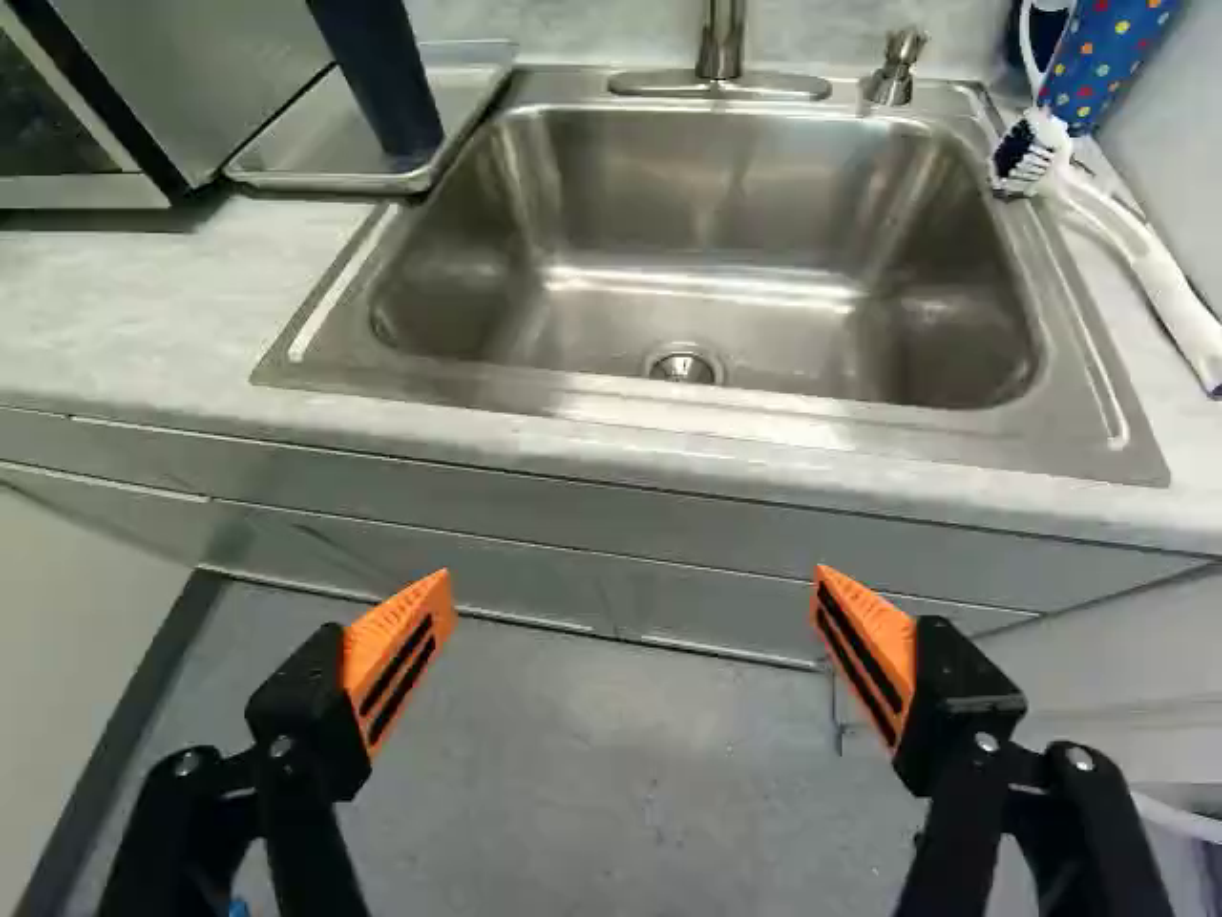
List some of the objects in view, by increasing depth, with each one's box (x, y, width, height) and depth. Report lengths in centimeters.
blue polka dot mug: [1020, 0, 162, 136], 38.7 cm
metal faucet: [861, 27, 69, 80], 49.3 cm
metal faucet: [609, 0, 223, 101], 50.2 cm
stainless steel sink: [254, 69, 913, 414], 62.1 cm

